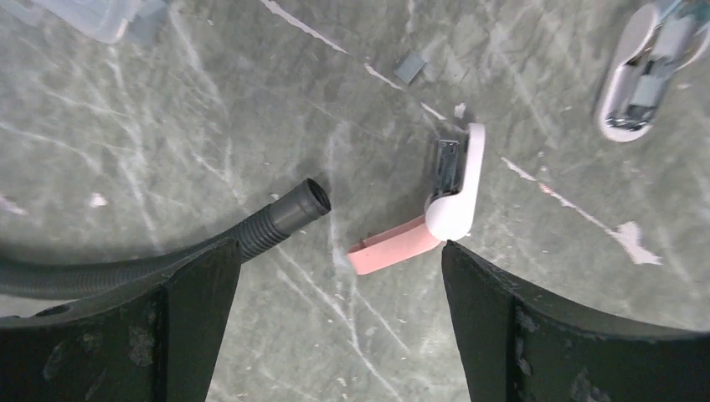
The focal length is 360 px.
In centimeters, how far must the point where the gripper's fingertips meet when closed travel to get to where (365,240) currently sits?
8.7

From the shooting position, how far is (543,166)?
0.214 m

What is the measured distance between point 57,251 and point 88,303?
25.7 centimetres

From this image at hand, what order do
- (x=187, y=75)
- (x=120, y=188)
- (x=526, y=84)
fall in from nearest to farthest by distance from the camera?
(x=526, y=84) → (x=187, y=75) → (x=120, y=188)

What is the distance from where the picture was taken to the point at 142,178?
0.831 ft

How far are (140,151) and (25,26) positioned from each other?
0.361ft

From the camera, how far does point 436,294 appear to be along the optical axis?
9.49 inches

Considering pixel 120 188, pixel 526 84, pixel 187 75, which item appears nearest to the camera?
pixel 526 84

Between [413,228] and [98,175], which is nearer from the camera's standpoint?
[413,228]

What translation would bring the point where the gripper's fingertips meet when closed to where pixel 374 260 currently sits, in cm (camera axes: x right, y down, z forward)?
(1.8, 1.7, 6.9)

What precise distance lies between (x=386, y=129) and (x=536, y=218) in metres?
0.107

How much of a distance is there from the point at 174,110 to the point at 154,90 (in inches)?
0.72

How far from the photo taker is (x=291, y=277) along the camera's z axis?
25.3 cm

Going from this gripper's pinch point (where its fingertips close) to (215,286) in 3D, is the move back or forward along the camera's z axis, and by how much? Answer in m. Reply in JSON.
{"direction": "back", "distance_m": 0.028}

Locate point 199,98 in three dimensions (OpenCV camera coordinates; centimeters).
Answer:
(-10.1, -6.8, 23.5)

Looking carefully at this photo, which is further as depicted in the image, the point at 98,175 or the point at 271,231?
the point at 98,175

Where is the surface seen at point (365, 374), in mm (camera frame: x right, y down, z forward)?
(8, 125, 262)

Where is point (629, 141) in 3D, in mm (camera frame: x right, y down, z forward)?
(158, -36, 205)

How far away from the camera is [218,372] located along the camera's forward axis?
0.280m

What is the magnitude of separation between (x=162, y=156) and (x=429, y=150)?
180 mm

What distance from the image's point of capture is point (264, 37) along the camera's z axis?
0.221m

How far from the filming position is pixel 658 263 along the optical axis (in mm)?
217

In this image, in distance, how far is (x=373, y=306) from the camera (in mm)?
249

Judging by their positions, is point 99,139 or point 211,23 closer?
point 211,23

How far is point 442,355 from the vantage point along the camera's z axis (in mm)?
250

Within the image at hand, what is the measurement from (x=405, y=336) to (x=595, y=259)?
13.1cm

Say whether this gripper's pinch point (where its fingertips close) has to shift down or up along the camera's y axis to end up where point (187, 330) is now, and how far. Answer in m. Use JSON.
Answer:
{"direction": "down", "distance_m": 0.019}
